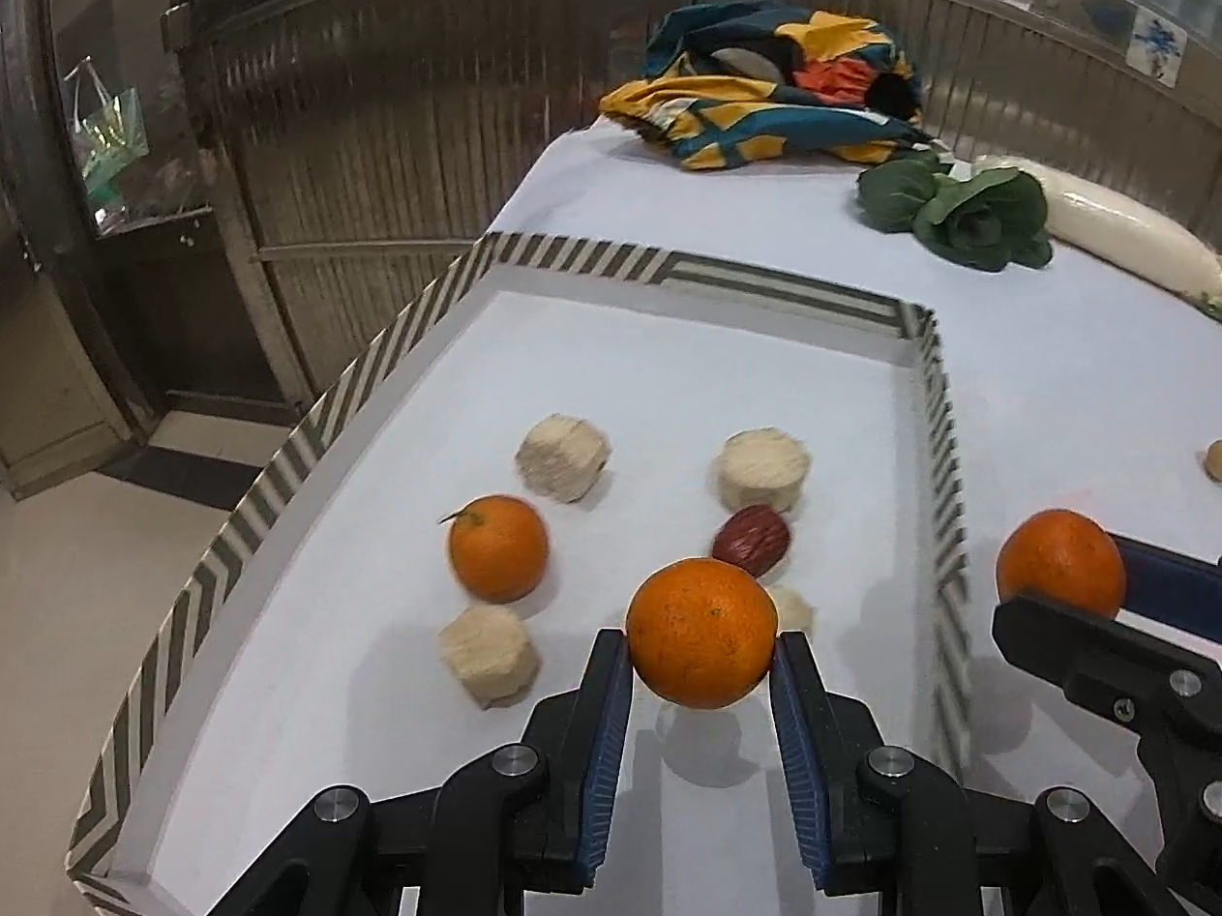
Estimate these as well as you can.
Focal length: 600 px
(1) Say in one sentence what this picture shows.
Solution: A robotic gripper is holding an orange fruit over a white tray of food items on a white-covered table.
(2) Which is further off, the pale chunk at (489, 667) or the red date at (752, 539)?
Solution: the red date
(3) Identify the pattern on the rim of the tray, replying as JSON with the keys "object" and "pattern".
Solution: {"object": "tray rim", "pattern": "dark and light stripes"}
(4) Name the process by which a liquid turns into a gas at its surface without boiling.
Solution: The process is called evaporation.
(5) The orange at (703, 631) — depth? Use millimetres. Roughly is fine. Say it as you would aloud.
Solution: one hundred nine millimetres
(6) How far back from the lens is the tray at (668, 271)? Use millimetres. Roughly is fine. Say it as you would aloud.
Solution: two hundred sixty-eight millimetres
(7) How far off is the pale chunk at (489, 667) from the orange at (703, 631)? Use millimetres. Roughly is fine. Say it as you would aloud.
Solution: seventy-four millimetres
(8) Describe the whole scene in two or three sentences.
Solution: A black gripper holds an orange fruit above a shallow white tray with a striped rim, which contains another orange fruit, several pale chunks and a wrinkled dark red item. The tray sits on a white-covered table, with a second gripper holding another orange fruit at the right. Further back are a leafy green vegetable, a long white vegetable and a heap of colourful fabric.
